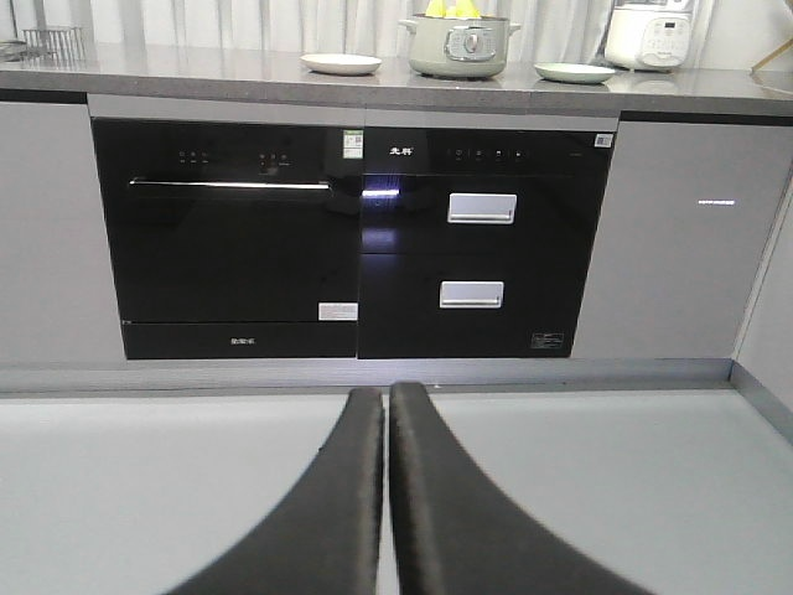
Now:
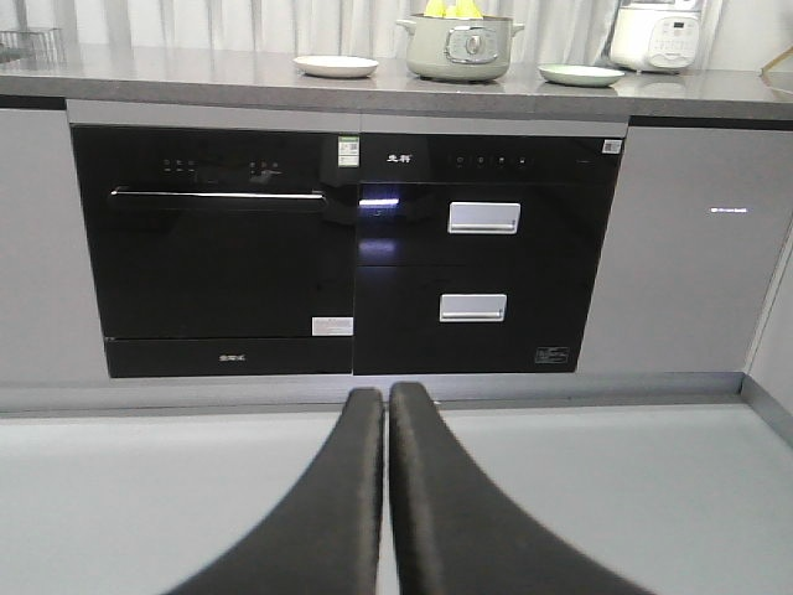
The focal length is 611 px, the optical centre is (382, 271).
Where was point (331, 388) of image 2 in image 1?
[337, 372]
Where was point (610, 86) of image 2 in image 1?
[602, 83]
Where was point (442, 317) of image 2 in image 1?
[442, 304]
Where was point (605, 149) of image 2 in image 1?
[597, 143]
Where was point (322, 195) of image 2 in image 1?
[328, 185]
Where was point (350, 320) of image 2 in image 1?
[354, 306]
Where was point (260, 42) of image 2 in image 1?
[269, 42]
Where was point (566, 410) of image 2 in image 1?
[561, 395]
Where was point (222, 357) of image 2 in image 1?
[233, 340]
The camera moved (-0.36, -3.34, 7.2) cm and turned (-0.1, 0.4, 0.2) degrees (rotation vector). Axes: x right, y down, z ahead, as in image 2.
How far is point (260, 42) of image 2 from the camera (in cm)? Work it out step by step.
Match in image 1: (269, 42)
Lens distortion: small
Without the rotation = (269, 42) rotated by (0.1, -0.4, -0.2) degrees = (264, 41)
Disparity in x = 264 - 260 = 4 px, too small to triangulate
Depth ≈ 179.3 cm
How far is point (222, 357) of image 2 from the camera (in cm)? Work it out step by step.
Match in image 1: (233, 340)
Lens distortion: small
Without the rotation = (233, 340) rotated by (0.1, -0.4, -0.2) degrees = (229, 340)
Disparity in y = 340 - 357 = -17 px
Pixels from centre = 340 - 271 = 69 px
Depth = (focal length × move down - pixels from centre × move ahead) / disparity = (611 × (-3.34) - 69 × 7.2) / (-17) = (-2040.74 - 496.8) / (-17) = -2537.54 / (-17) = 149.3 cm
